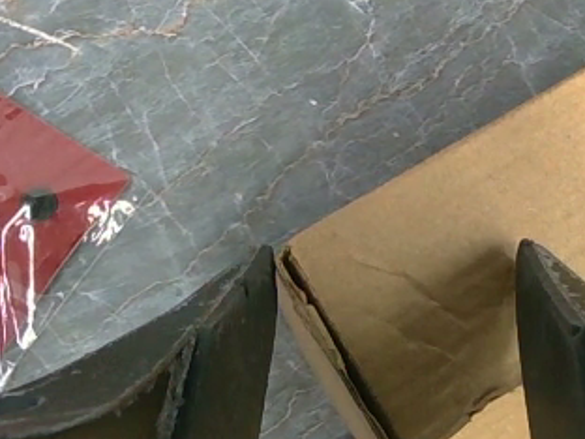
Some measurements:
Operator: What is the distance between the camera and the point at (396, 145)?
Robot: It's 24.1 cm away.
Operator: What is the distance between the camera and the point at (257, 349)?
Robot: It's 13.0 cm away.
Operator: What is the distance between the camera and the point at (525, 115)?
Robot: It's 15.1 cm away.
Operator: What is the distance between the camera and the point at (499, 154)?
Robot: It's 14.9 cm away.
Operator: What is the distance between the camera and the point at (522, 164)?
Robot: It's 14.9 cm away.
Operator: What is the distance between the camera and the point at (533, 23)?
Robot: It's 24.9 cm away.
